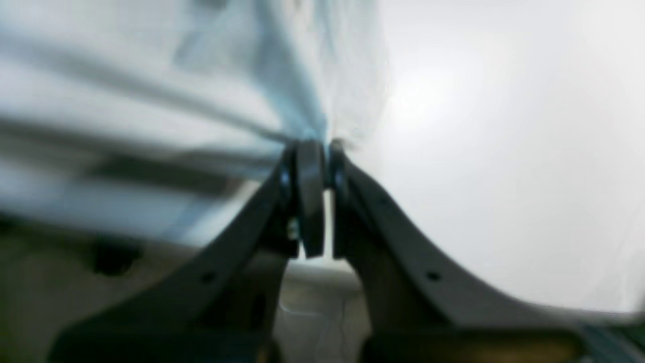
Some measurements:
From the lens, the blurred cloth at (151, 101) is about 12.9 cm away.
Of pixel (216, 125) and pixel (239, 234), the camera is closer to pixel (239, 234).
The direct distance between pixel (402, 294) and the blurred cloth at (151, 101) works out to 13.5 cm.
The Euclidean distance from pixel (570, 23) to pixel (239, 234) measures 26.6 cm.
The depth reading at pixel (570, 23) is 19.4 cm.
